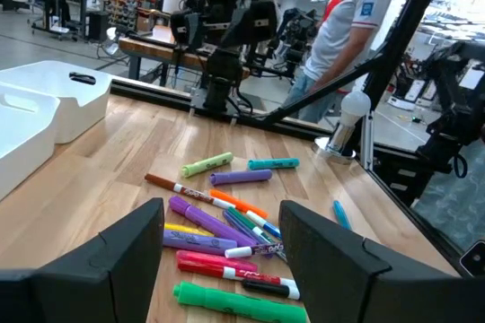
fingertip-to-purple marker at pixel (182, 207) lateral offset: left 3.4cm
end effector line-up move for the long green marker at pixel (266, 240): right 6.8cm, down 15.2cm
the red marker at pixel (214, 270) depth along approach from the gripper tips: 13.9cm
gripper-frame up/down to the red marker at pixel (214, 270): down 14.3cm
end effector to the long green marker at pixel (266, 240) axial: 20.3cm
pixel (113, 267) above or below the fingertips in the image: below
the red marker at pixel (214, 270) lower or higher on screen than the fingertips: lower
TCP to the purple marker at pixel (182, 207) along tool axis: 23.0cm
